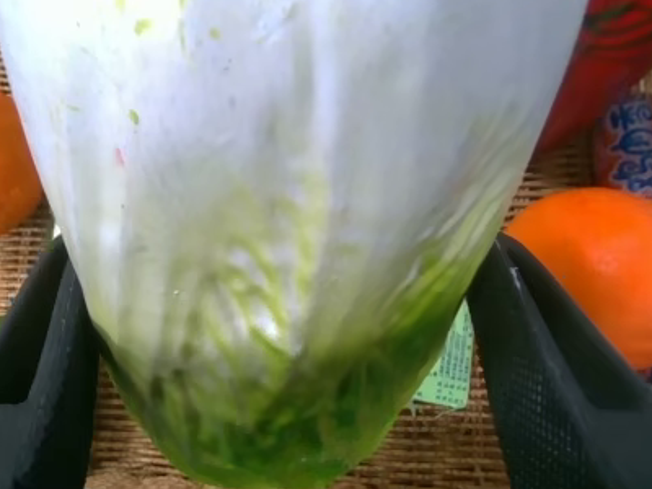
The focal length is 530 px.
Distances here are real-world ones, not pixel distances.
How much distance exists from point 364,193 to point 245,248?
0.018 meters

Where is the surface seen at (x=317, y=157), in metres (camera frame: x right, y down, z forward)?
(-0.001, -0.011, 0.067)

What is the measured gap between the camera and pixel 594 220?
0.709 feet

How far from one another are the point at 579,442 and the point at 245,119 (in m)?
0.064

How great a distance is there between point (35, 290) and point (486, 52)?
8.0 cm

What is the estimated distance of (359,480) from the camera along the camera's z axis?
242 millimetres

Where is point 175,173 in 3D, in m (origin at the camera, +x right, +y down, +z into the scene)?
(-0.020, -0.009, 0.067)

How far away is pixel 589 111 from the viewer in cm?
25.2

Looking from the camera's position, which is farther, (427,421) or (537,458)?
(427,421)

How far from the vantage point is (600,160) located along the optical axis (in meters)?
0.278

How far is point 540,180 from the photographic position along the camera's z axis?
290mm

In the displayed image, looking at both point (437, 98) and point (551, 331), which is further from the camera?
point (551, 331)

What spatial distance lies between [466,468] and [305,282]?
0.210m

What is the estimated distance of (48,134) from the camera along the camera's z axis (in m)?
0.069

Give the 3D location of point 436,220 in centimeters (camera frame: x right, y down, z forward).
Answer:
(1.5, -0.3, 8.0)

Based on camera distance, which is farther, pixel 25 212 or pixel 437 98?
pixel 25 212

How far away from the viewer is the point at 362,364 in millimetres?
90

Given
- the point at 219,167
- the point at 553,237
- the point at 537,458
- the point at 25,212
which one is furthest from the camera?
the point at 25,212

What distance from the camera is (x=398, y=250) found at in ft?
0.260

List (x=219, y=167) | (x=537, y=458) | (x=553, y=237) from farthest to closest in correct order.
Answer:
(x=553, y=237) → (x=537, y=458) → (x=219, y=167)

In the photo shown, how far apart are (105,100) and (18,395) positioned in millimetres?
49

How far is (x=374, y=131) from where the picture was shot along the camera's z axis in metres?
0.068
